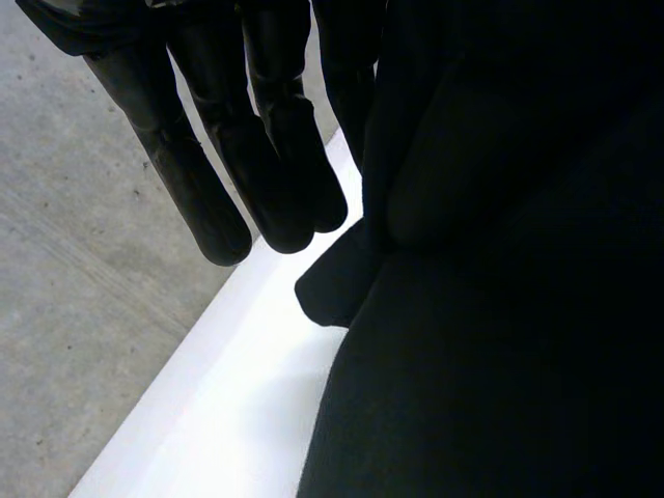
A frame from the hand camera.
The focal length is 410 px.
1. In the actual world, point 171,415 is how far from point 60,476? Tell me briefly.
Best guess: 175 mm.
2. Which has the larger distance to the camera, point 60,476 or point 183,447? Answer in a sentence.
That's point 60,476.
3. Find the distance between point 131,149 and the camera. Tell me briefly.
498 mm from the camera.
